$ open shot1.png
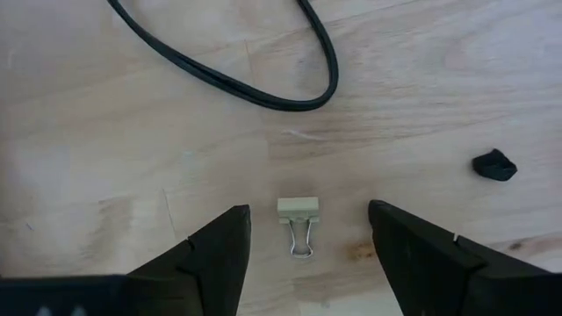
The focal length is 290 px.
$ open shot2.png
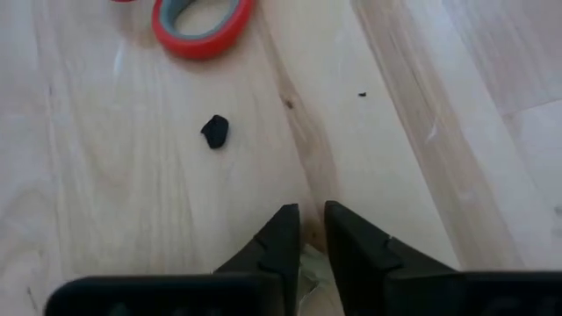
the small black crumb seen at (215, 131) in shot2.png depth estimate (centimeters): 10.4
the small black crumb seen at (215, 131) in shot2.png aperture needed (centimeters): 1.1
